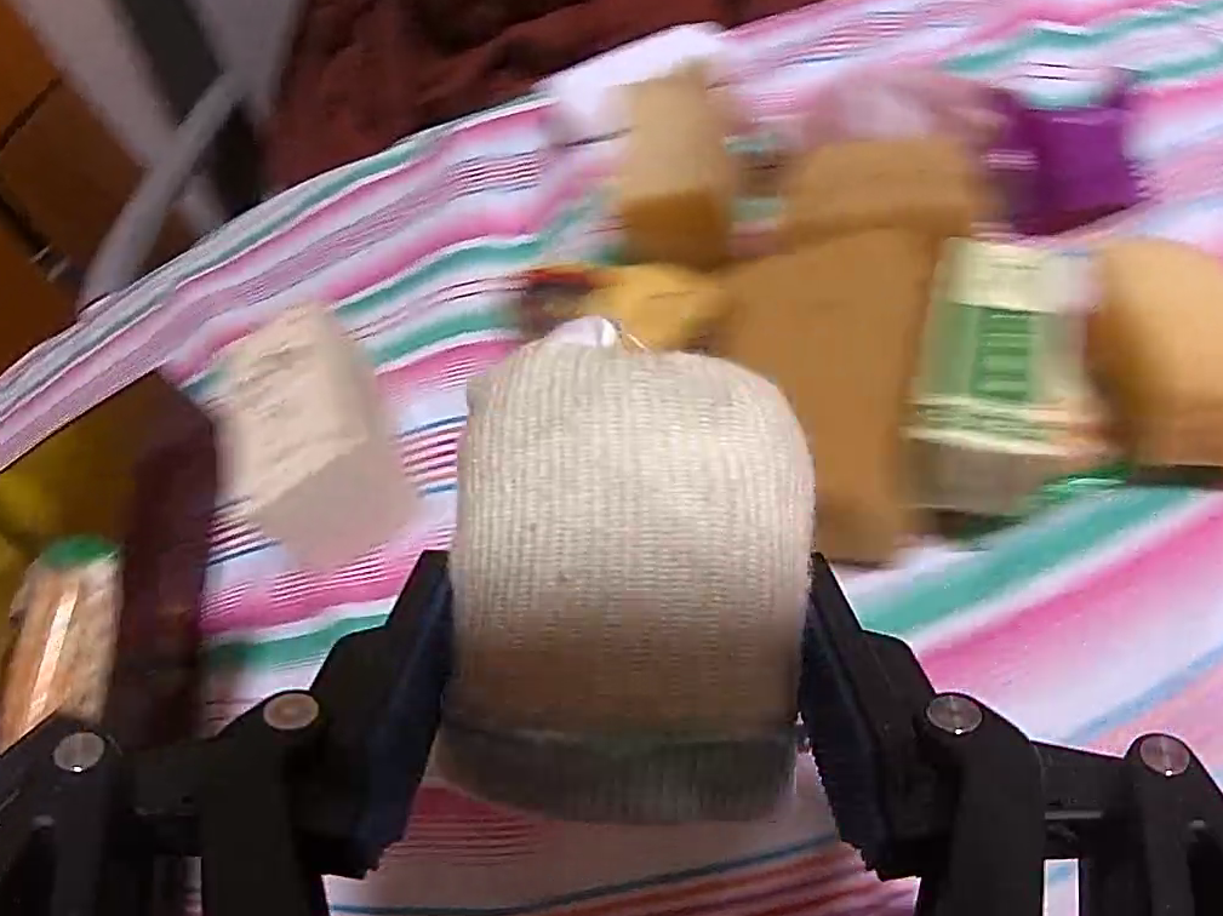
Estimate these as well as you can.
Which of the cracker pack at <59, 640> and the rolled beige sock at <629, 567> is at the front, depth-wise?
rolled beige sock
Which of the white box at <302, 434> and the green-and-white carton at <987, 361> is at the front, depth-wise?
green-and-white carton
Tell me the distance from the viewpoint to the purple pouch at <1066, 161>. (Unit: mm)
227
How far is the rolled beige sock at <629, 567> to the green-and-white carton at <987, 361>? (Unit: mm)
122
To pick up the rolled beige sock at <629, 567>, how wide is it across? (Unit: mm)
51
